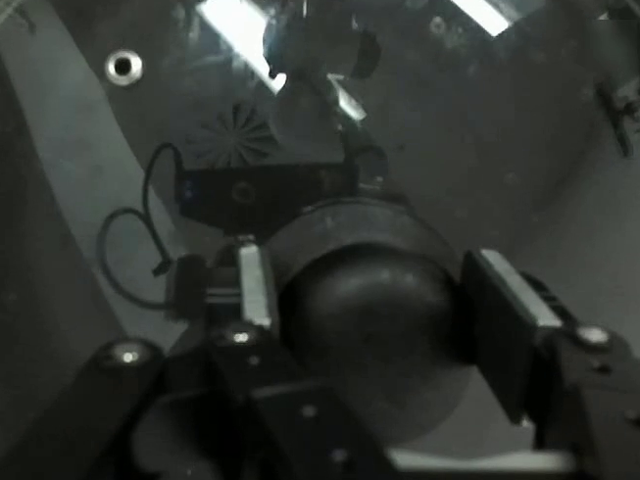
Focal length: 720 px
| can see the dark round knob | yes |
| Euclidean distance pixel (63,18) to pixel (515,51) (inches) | 5.1 |
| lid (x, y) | (486,124) |
